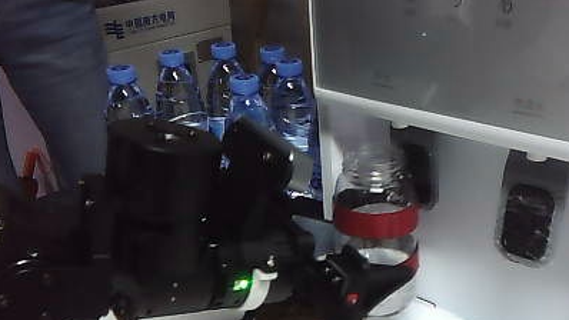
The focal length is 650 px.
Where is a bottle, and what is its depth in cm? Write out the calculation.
Pixel: (179, 103)
Edges: (156, 89), (198, 89)
Apparent size = 198 - 156 = 42 px
True size ≈ 5.3 cm
Distance from the camera = focal length · true size / apparent size = 650 · 5.3 / 42 = 82.0 cm
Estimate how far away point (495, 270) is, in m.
0.516
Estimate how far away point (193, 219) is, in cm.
37.9
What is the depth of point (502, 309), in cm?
53.3
